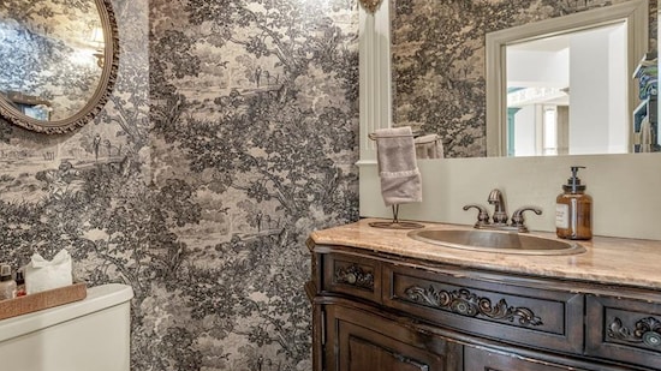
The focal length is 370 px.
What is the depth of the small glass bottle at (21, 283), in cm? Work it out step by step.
Edge pixels: (20, 268), (21, 295)
Physical size ≈ 9.1 cm
Size in the image = √((21 − 20)² + (295 − 268)²) = 27 px
Depth = focal length × physical size ÷ size in the image = 370 × 9.1 ÷ 27 = 124.7 cm
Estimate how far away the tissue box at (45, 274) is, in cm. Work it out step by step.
Edge pixels: (23, 271), (72, 271)
Physical size ≈ 16.3 cm
Size in the image = 72 − 23 = 49 px
Depth = focal length × physical size ÷ size in the image = 370 × 16.3 ÷ 49 = 123.1 cm
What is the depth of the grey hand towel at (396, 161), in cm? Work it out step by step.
Edge pixels: (391, 127), (403, 203)
Physical size ≈ 29.8 cm
Size in the image = √((403 − 391)² + (203 − 127)²) = 77 px
Depth = focal length × physical size ÷ size in the image = 370 × 29.8 ÷ 77 = 143.2 cm
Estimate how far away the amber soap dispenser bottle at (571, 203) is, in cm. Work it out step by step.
Edge pixels: (574, 165), (573, 240)
Physical size ≈ 23.0 cm
Size in the image = √((574 − 573)² + (240 − 165)²) = 75 px
Depth = focal length × physical size ÷ size in the image = 370 × 23.0 ÷ 75 = 113.5 cm
